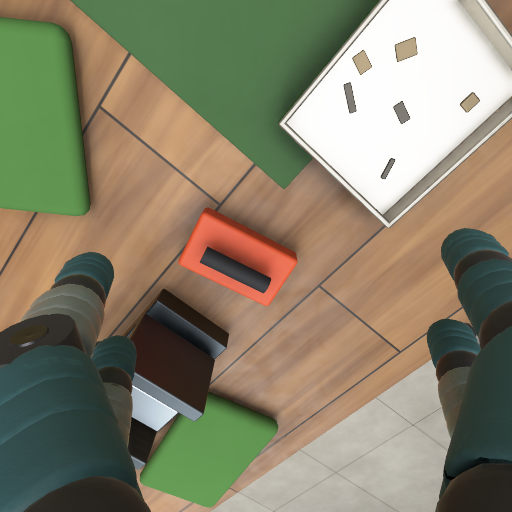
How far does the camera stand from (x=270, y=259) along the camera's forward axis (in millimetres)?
308

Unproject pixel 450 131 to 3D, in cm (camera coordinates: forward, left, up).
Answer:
(26.4, -15.5, 9.9)

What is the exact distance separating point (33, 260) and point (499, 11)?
1.504ft

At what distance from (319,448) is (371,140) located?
160.5 centimetres

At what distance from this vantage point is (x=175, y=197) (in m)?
0.309

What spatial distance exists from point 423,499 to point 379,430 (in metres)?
0.570

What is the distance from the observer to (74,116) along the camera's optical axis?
26.8 centimetres

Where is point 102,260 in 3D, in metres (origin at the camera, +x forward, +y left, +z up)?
(0.116, 0.054, -0.002)

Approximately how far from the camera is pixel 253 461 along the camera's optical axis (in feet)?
1.527

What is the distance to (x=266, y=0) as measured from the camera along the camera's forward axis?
241mm

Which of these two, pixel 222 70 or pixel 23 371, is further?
pixel 222 70

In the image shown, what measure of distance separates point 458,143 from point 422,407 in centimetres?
144.3

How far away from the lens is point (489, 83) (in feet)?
0.816

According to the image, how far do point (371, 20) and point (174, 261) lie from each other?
25.6cm

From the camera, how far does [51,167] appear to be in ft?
0.917

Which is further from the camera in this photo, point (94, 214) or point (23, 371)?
point (94, 214)

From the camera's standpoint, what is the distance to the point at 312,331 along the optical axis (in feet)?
1.206

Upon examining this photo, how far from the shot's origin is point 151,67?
0.860 feet

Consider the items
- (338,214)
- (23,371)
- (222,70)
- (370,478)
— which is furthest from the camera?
(370,478)

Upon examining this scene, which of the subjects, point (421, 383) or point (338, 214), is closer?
point (338, 214)

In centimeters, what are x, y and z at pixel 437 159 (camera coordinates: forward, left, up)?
(27.3, -15.0, 8.0)

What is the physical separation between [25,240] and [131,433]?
0.223 metres

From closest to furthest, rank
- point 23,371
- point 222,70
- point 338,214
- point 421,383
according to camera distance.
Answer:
point 23,371, point 222,70, point 338,214, point 421,383
